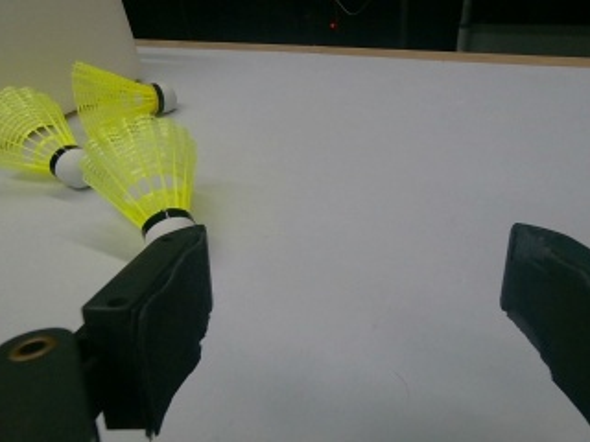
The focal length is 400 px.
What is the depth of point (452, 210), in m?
0.226
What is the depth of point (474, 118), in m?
0.312
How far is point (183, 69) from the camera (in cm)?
48.2
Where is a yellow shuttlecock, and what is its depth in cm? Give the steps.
Location: (19, 135)
Edges: (22, 169), (43, 94)
Span in pixels = sqrt((43 - 22)^2 + (169 - 94)^2) = 78 px
Real span ≈ 5.6 cm
Distance = focal length * real span / span in pixels = 400 * 5.6 / 78 = 28.7 cm
